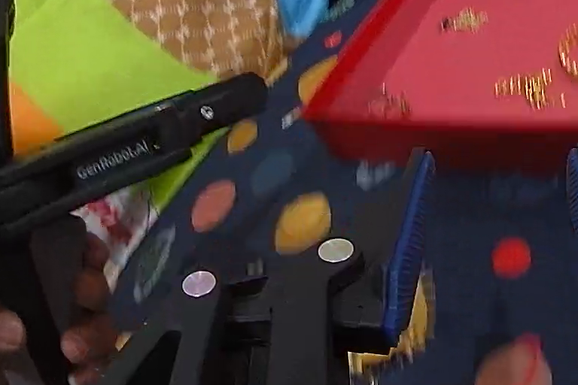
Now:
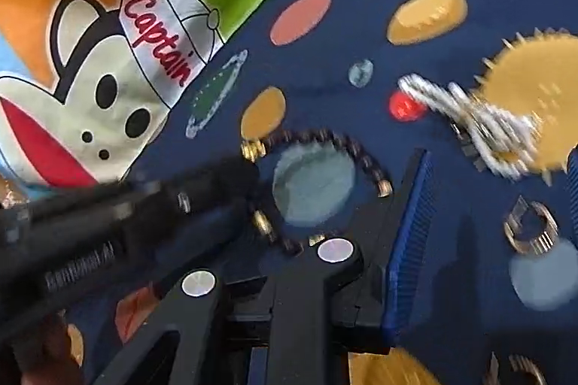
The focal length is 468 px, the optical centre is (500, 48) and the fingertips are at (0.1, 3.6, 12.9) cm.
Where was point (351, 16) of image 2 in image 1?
[250, 212]
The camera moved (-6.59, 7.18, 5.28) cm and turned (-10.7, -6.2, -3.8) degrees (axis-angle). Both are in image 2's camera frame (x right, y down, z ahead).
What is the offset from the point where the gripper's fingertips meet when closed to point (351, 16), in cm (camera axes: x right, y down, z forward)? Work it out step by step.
Match in image 1: (250, 212)
Lens distortion: too large to triangulate
Estimated depth ~ 27.7 cm
Right of the camera ~ -9.2 cm
Down from the camera ~ -1.9 cm
Offset = (right, down, depth) - fingertips = (-9.2, -1.9, 27.7) - (0.1, 3.6, 12.9) = (-9.3, -5.5, 14.8) cm
Between the fingers? no
